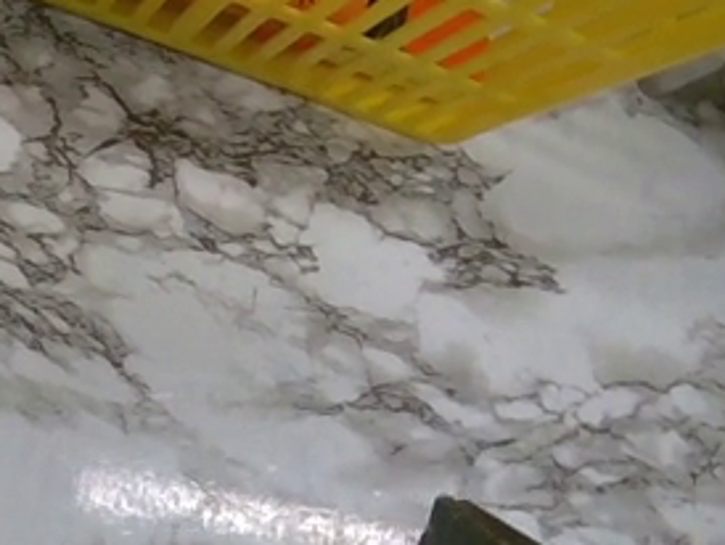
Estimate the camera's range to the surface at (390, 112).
42.9 centimeters
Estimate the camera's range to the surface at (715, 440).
51.0 centimeters
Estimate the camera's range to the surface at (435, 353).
44.3 centimeters
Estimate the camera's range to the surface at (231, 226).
40.9 centimeters
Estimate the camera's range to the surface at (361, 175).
44.4 centimeters
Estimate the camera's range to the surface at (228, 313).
39.9 centimeters
